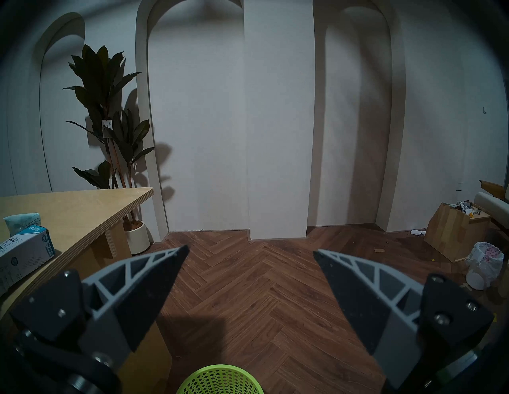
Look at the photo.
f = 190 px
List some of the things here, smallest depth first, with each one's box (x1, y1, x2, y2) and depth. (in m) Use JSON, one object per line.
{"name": "green plastic basket", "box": [177, 364, 263, 394], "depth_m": 0.538}
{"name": "potted plant", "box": [63, 45, 153, 255], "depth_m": 1.032}

